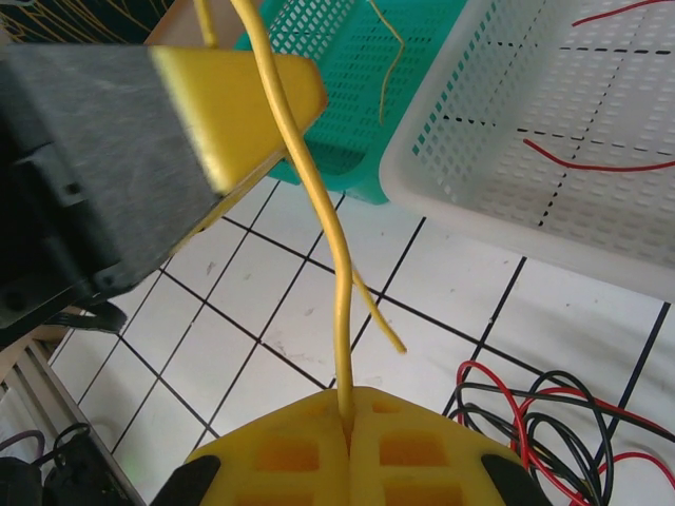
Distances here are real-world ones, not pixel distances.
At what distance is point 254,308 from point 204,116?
14.91 inches

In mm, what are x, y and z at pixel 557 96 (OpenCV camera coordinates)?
(205, -150, 385)

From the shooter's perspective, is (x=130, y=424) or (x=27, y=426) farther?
(x=27, y=426)

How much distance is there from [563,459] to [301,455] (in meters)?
0.286

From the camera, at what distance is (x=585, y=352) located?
0.300m

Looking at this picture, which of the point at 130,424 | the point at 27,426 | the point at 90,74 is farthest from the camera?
the point at 27,426

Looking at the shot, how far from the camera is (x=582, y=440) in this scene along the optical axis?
0.282 metres

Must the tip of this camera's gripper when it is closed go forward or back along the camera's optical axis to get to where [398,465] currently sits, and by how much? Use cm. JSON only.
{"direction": "back", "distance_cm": 2.3}

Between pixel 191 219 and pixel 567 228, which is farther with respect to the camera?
pixel 567 228

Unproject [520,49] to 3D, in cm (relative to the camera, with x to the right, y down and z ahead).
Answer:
(17.2, -19.6, 38.8)

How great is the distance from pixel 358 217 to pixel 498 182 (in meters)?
0.142

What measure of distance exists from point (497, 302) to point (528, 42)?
0.827 ft

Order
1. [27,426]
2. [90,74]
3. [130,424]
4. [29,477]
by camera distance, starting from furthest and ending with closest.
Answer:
[27,426] → [130,424] → [29,477] → [90,74]

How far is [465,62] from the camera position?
343mm

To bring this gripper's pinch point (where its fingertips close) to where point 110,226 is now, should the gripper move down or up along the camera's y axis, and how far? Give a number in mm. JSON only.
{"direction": "up", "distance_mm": 42}

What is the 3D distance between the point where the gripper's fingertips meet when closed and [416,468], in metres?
0.035

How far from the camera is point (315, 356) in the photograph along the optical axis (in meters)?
0.399

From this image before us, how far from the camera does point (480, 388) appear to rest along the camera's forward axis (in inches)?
12.50

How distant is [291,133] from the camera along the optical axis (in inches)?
3.07

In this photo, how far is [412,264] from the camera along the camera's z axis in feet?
1.280

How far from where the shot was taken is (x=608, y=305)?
0.306m

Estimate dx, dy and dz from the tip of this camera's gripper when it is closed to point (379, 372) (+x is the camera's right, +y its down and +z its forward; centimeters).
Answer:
(3.5, 6.7, 27.2)

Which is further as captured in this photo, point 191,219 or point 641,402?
point 641,402

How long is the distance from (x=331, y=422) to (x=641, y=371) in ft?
0.981

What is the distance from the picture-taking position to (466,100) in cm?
35.9

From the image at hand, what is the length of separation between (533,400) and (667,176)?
0.658 ft

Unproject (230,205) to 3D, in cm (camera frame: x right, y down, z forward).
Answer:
(-2.8, -1.4, 11.1)
